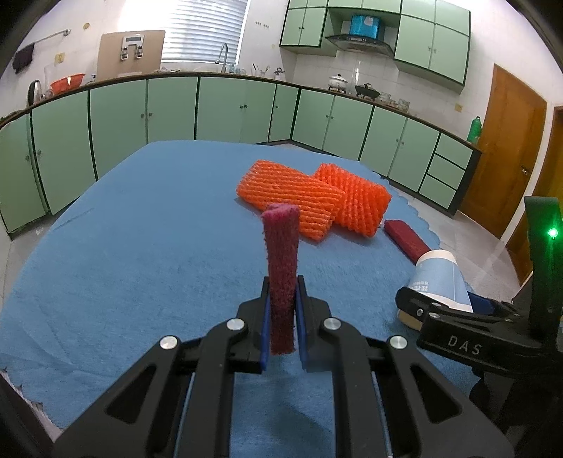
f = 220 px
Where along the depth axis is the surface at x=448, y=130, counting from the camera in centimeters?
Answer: Approximately 173 cm.
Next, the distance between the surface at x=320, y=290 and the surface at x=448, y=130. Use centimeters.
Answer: Approximately 269 cm.
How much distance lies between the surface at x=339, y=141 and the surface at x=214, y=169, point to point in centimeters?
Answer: Approximately 215 cm.
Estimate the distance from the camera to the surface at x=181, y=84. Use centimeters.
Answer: Approximately 116 cm.
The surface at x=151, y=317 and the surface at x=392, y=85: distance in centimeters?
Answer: Approximately 288 cm.
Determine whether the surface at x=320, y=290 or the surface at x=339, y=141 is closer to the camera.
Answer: The surface at x=320, y=290.
